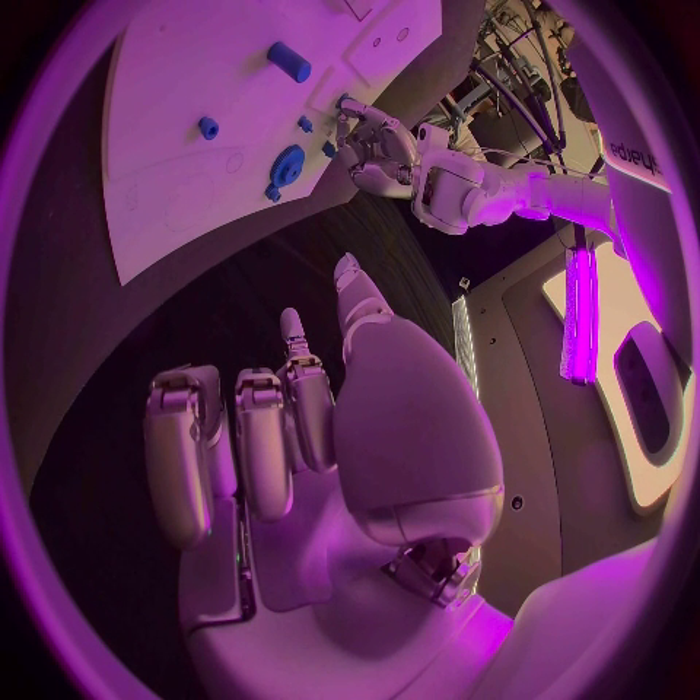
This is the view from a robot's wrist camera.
What depth does the camera see the point at (457, 279) at?
2.408 m.
Next: depth of the point at (276, 220) minus depth of the point at (273, 140).
0.199 m.
Please report the distance between the lens and the point at (477, 355).
1.657 m.
What's the 3D distance the point at (457, 279) to the point at (273, 140)?
2.836 m.
